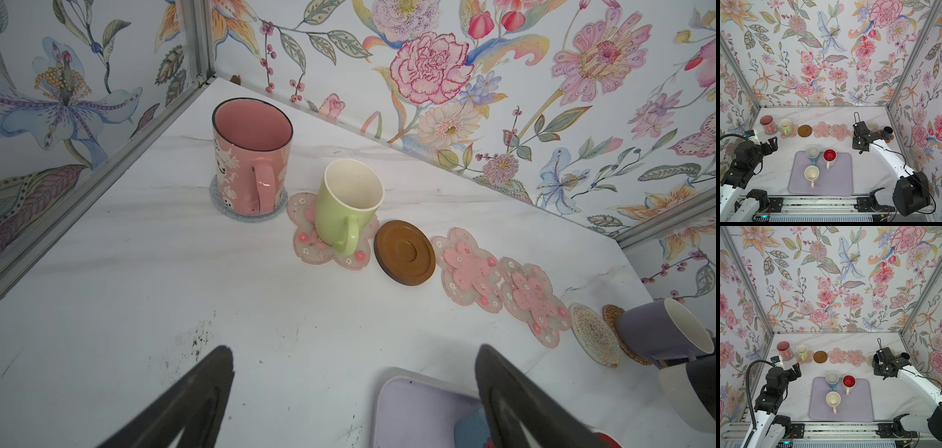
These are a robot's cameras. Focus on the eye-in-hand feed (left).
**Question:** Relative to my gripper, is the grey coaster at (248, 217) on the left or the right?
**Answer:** Left.

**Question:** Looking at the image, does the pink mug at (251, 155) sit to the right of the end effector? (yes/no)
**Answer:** No.

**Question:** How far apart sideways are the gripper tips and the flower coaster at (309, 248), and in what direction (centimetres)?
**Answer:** Left by 6.1 cm.

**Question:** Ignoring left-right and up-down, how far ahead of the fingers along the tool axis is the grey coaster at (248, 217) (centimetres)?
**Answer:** ~26.1 cm.

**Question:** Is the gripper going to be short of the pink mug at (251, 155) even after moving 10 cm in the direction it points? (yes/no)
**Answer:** Yes.

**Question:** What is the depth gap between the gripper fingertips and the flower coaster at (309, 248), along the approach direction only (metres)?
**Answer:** ~0.249 m.

